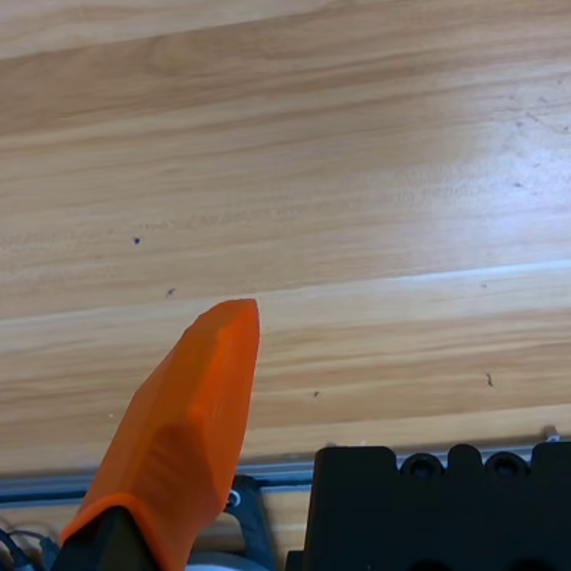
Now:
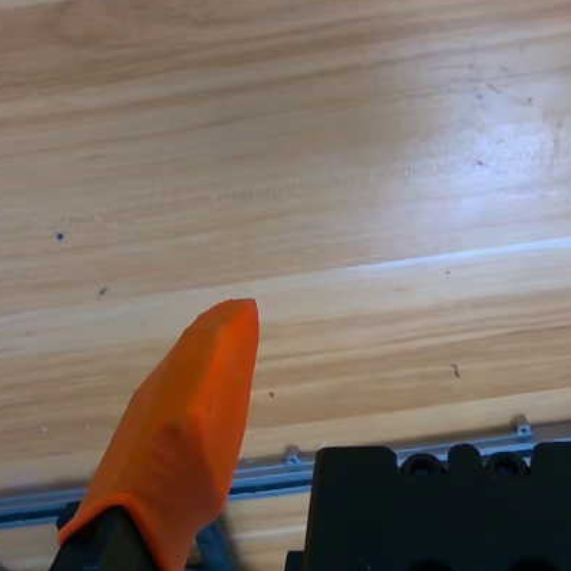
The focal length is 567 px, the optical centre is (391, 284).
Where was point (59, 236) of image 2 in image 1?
[136, 240]
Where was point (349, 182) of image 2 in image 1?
[396, 200]
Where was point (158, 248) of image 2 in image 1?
[221, 254]
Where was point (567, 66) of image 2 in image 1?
out of view
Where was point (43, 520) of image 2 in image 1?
hidden
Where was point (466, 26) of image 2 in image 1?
[508, 61]
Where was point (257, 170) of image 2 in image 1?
[313, 186]
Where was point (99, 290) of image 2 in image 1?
[167, 290]
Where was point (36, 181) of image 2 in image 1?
[119, 191]
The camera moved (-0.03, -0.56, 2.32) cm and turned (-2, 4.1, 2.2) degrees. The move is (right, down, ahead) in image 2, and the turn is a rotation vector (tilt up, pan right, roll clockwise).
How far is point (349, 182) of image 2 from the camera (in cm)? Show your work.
In image 1: (396, 200)
Lens distortion: small
Corrected for the turn = (396, 200) rotated by (2, -4.1, -2.2) degrees = (352, 180)
Parallax in x = 352 - 349 = 3 px, too small to triangulate
Estimated depth ≈ 27.4 cm
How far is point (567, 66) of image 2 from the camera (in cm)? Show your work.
In image 1: out of view, so can't triangulate
Estimated depth ≈ 25.7 cm
